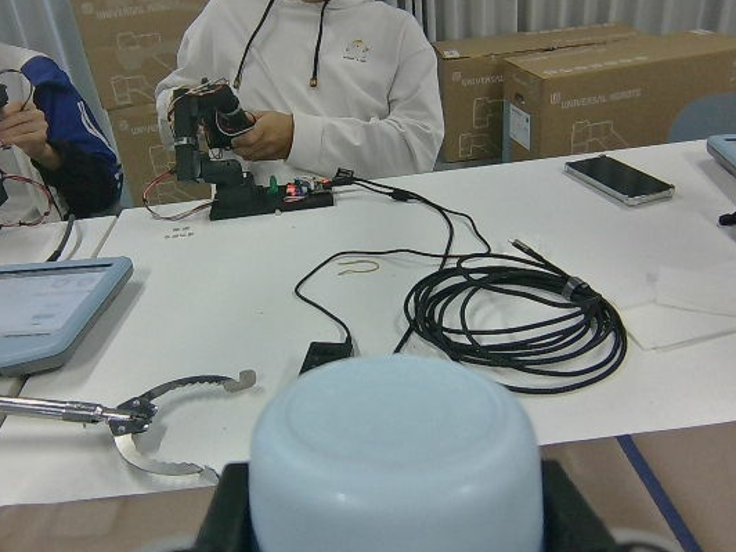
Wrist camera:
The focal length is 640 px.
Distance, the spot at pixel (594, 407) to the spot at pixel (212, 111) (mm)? ~731 millimetres
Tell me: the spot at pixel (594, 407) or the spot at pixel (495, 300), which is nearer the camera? The spot at pixel (594, 407)
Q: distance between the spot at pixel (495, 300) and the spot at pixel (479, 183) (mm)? ~338 millimetres
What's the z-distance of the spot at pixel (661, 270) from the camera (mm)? ~767 millimetres
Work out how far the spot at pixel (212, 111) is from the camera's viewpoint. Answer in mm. ~1019 millimetres
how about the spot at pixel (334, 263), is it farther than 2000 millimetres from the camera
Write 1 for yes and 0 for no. 0
